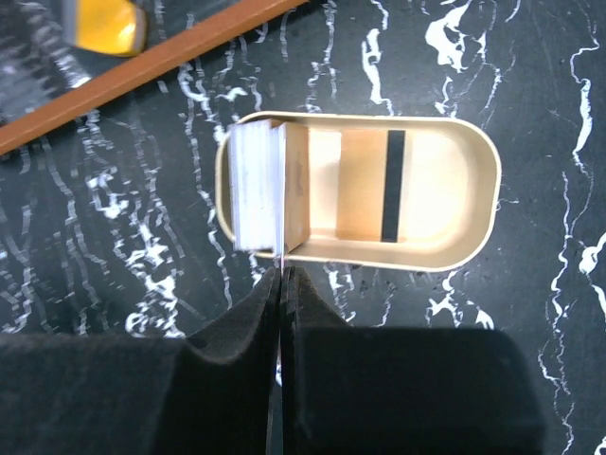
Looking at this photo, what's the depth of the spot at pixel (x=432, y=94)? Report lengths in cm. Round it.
27 cm
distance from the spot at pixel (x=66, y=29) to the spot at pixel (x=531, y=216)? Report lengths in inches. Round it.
15 in
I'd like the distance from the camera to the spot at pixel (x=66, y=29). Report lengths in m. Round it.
0.27 m
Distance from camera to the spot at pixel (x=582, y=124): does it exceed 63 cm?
No
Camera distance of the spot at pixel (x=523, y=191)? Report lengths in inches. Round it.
11 in
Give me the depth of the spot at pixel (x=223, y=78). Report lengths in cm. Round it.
29 cm
